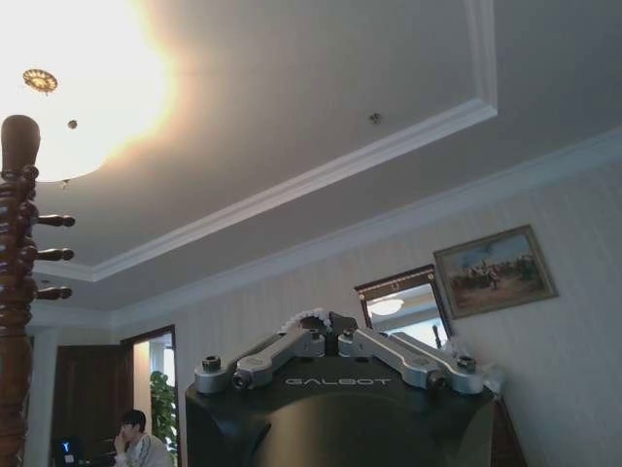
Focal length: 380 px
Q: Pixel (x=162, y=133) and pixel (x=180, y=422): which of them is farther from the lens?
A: pixel (x=180, y=422)
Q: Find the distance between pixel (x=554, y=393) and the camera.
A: 2.67 metres
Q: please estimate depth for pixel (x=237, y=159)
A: 2.59 metres
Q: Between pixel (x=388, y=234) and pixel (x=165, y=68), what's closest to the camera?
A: pixel (x=165, y=68)
